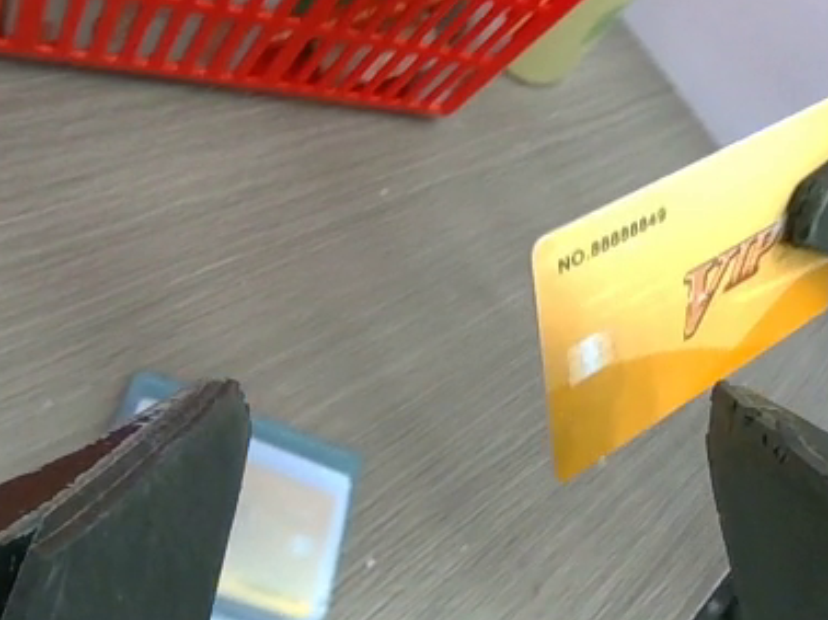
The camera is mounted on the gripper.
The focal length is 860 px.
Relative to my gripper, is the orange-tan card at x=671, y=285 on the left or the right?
right

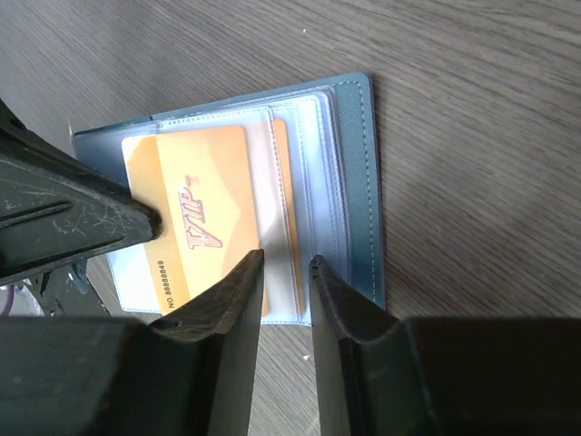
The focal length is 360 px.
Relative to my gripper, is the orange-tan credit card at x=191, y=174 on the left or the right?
left

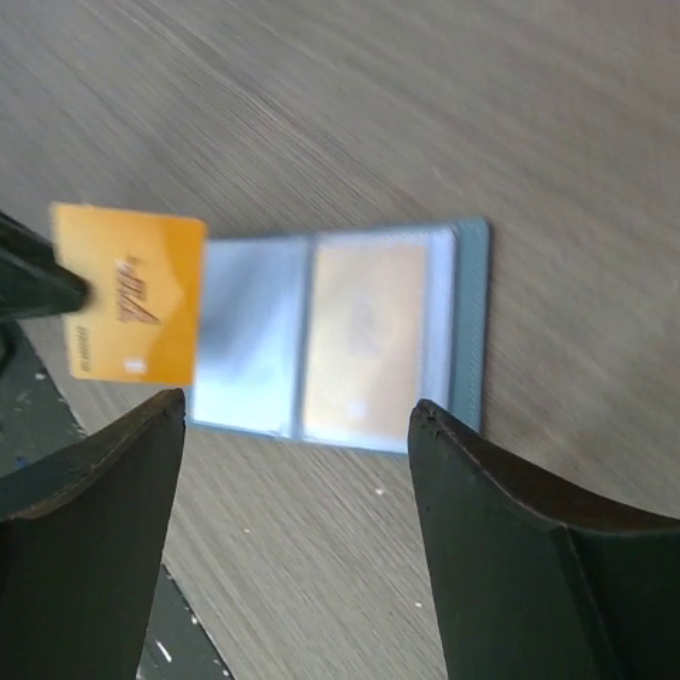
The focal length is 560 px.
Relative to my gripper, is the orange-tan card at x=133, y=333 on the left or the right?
left

